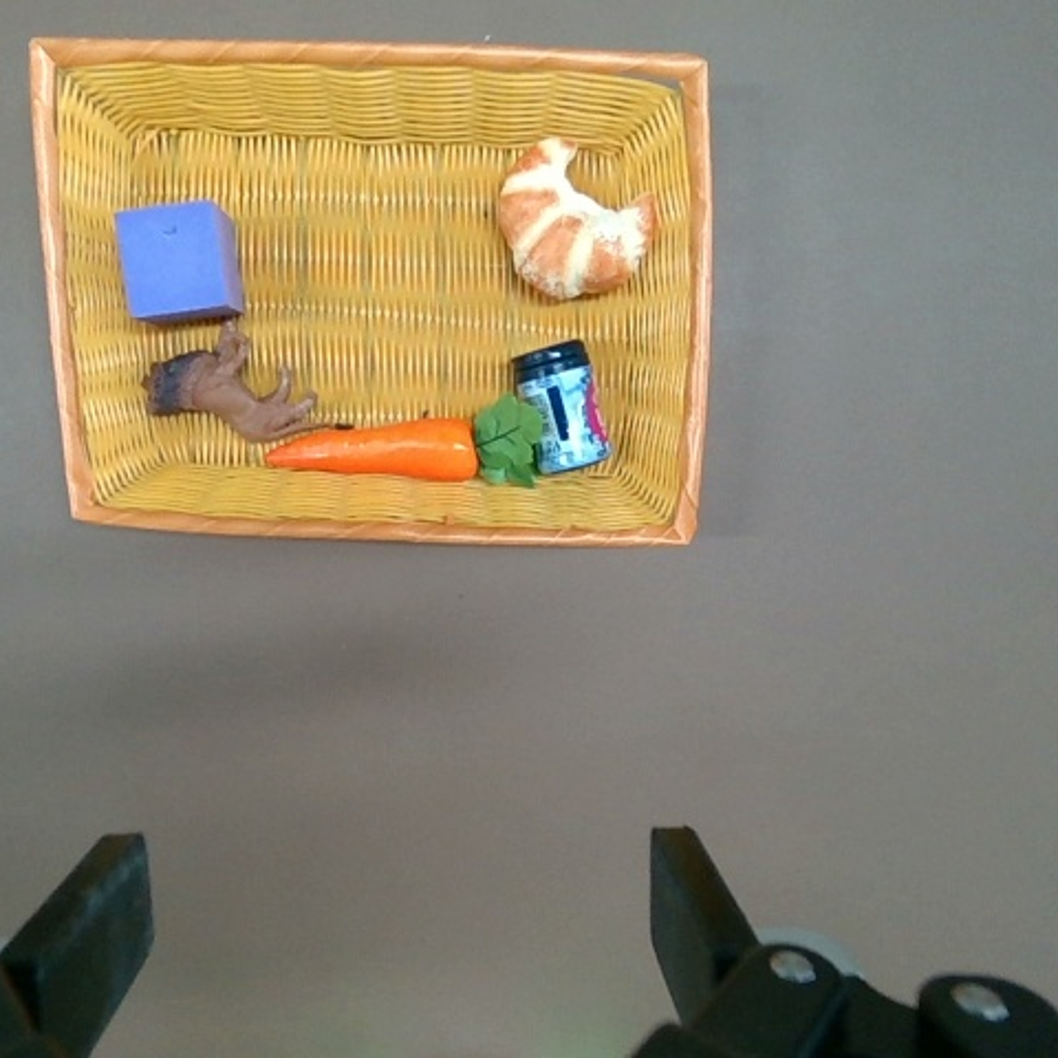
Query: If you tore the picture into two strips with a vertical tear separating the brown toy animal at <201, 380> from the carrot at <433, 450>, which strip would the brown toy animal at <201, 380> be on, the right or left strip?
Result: Left
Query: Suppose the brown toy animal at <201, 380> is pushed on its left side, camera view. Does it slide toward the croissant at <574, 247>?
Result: Yes
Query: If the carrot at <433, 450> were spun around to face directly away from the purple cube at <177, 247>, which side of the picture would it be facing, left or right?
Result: Right
